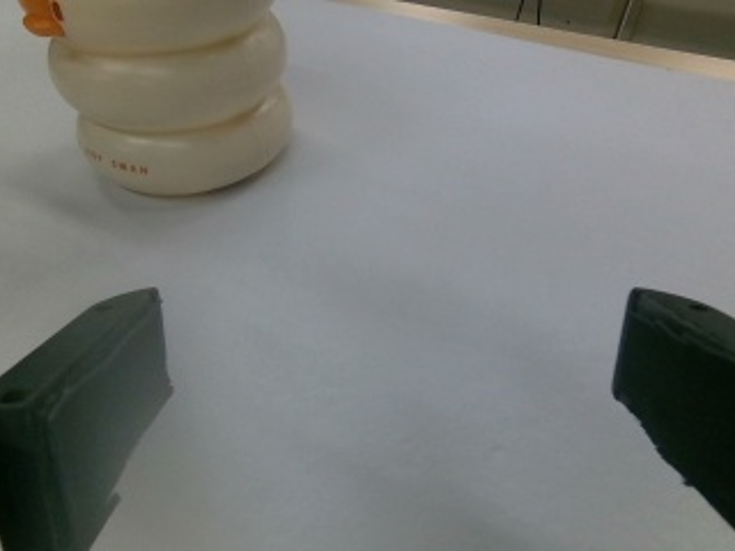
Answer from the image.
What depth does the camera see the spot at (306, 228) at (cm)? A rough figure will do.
21 centimeters
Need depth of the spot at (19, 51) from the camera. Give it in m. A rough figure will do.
0.35 meters
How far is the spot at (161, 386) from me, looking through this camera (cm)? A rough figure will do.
8 centimeters
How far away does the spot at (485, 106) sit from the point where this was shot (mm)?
294 millimeters
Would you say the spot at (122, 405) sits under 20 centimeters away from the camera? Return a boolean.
true
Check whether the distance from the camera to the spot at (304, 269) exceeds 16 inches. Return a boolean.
false
